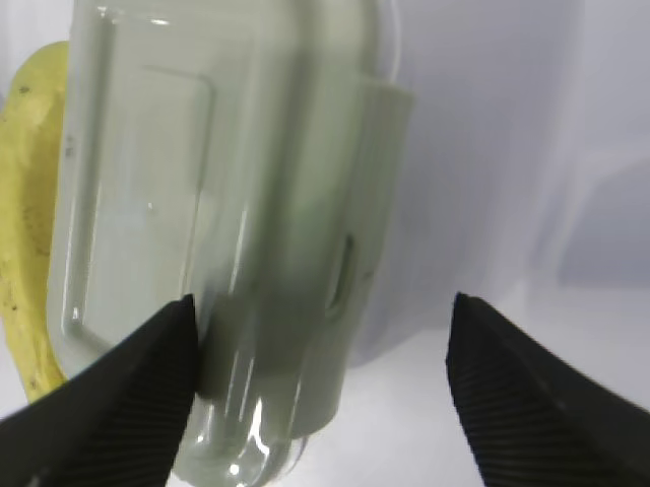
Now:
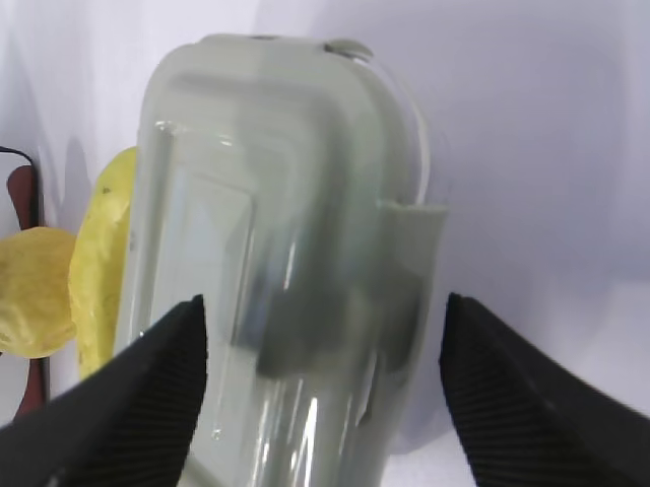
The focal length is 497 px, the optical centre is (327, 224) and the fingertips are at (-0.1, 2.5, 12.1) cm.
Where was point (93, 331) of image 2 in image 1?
[13, 246]
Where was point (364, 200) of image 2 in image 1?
[338, 71]
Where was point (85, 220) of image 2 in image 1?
[2, 124]
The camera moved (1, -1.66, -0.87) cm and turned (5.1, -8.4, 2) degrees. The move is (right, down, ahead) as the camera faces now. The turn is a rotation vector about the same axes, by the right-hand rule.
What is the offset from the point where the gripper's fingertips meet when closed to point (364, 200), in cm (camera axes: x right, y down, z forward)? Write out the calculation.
In image 1: (338, 71)
Lens distortion: small
Without the rotation = (338, 71) rotated by (-5.1, 8.4, -2) degrees = (406, 115)
Shift in y = 115 - 200 = -85 px
Pixels from centre = 115 - 224 = -109 px
Depth = (focal length * move down - pixels from centre * move ahead) / shift = (497 * (-1.66) - (-109) * (-0.87)) / (-85) = (-825.02 - 94.83) / (-85) = -919.85 / (-85) = 10.8 cm
Right of the camera = (x - centre x) * depth / focal length = (364 - 327) * 10.8 / 497 = 0.8 cm
Down from the camera = (y - centre y) * depth / focal length = (200 - 224) * 10.8 / 497 = -0.5 cm
From the fingertips = (right, down, depth) - fingertips = (0.8, -0.5, 10.8) - (-0.1, 2.5, 12.1) = (0.9, -3.0, -1.3) cm
Is that point where the fingertips would close? no
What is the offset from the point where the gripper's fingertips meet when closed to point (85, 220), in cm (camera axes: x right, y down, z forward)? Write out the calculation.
In image 1: (2, 124)
Lens distortion: small
Without the rotation = (2, 124) rotated by (-5.1, 8.4, -2) degrees = (99, 184)
Shift in y = 184 - 220 = -36 px
Pixels from centre = 184 - 224 = -40 px
Depth = (focal length * move down - pixels from centre * move ahead) / shift = (497 * (-1.66) - (-40) * (-0.87)) / (-36) = (-825.02 - 34.8) / (-36) = -859.82 / (-36) = 23.9 cm
Right of the camera = (x - centre x) * depth / focal length = (85 - 327) * 23.9 / 497 = -11.6 cm
Down from the camera = (y - centre y) * depth / focal length = (220 - 224) * 23.9 / 497 = -0.2 cm
From the fingertips = (right, down, depth) - fingertips = (-11.6, -0.2, 23.9) - (-0.1, 2.5, 12.1) = (-11.5, -2.7, 11.8) cm
Is that point where the fingertips would close? no
